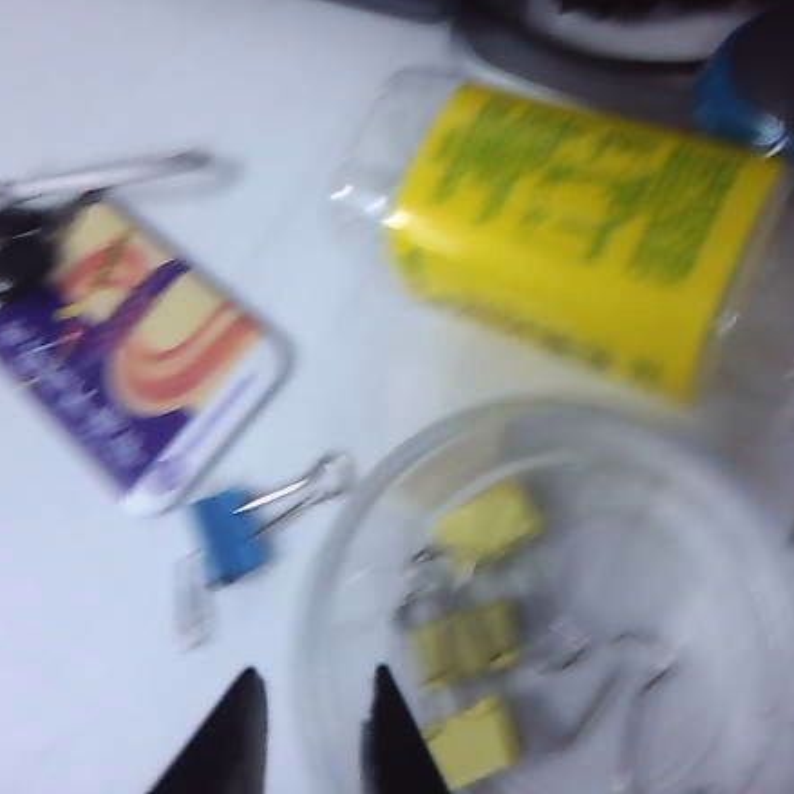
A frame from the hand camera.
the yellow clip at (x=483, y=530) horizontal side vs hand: Right.
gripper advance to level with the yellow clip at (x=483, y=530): 4 in.
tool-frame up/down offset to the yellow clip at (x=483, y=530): 3 in down.
